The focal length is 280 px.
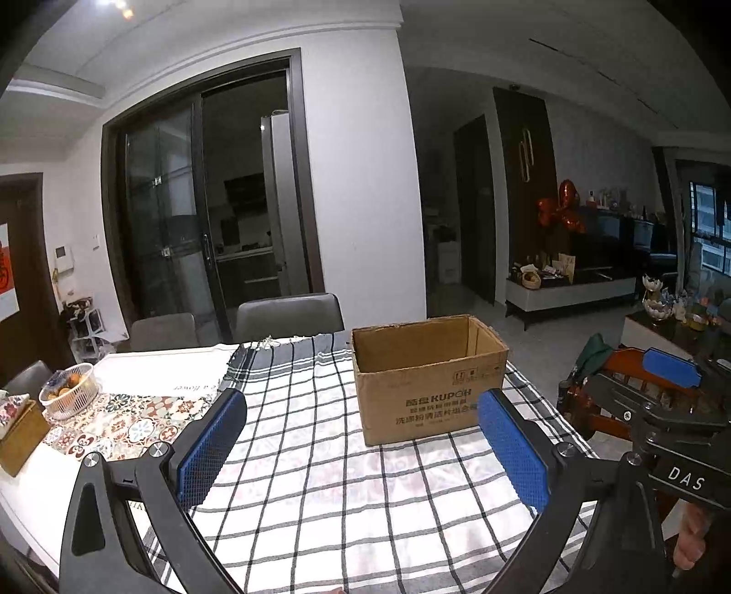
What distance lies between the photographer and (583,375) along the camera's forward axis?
49.8 centimetres

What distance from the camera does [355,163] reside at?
139.1 cm

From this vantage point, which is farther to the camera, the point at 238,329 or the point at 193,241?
the point at 193,241

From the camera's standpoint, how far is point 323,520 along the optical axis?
0.30 m

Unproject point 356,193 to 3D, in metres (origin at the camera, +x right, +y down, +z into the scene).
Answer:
(-0.034, -0.648, 1.452)

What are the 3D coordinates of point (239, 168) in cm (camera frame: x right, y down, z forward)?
(-166.5, -192.1, 319.1)

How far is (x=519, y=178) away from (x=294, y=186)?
205.2cm

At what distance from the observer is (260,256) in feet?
11.10

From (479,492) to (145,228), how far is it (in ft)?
7.27

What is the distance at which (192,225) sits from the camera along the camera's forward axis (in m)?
1.52

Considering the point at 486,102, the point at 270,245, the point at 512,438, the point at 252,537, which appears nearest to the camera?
the point at 512,438

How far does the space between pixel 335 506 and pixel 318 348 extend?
501mm

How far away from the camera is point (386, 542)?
0.851ft

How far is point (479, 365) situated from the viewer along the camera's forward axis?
0.38 meters

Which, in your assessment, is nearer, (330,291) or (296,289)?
(330,291)

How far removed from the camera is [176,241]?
5.046ft

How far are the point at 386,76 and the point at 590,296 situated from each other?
271.5 cm

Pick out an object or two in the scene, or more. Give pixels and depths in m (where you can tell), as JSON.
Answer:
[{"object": "open brown cardboard box", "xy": [427, 379], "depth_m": 0.380}, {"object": "wooden box", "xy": [18, 433]}, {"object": "checked tablecloth", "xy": [319, 457], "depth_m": 0.413}]
